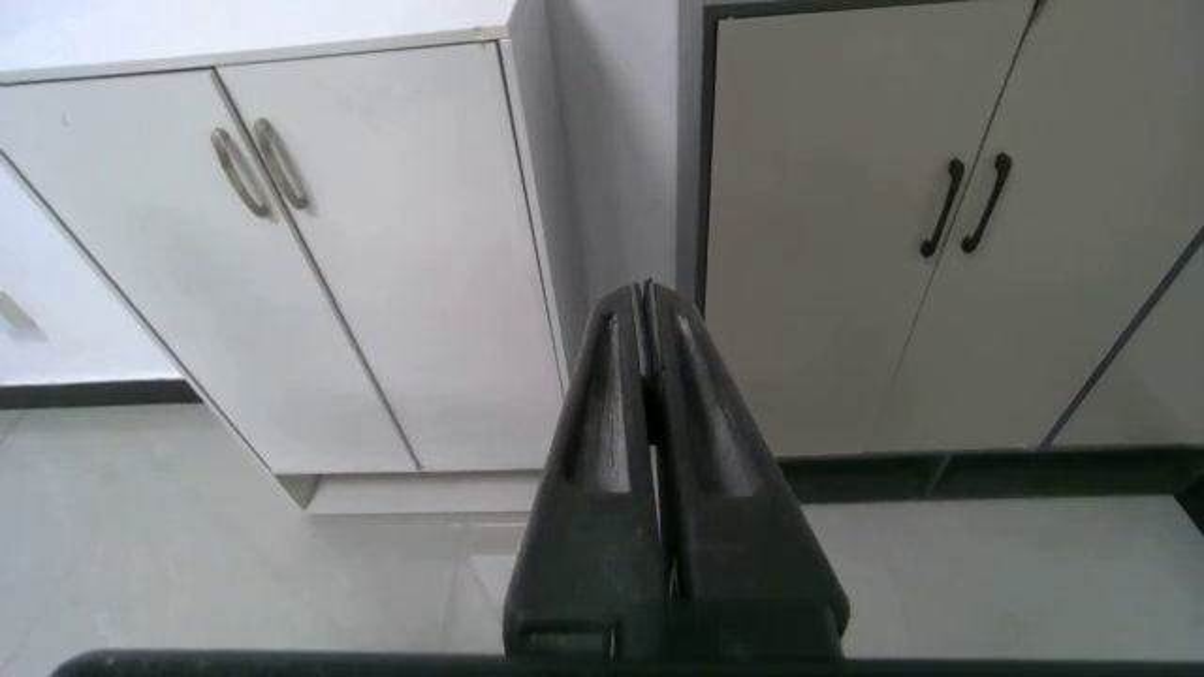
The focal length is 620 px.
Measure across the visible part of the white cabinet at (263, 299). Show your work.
Real span ≈ 67.2 cm
Edges: (81, 82), (406, 470)
Span in pixels = √((406 − 81)² + (470 − 82)²) = 506 px
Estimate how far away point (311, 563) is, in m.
1.11
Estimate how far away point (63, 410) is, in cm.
140.7
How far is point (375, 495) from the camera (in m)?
1.17
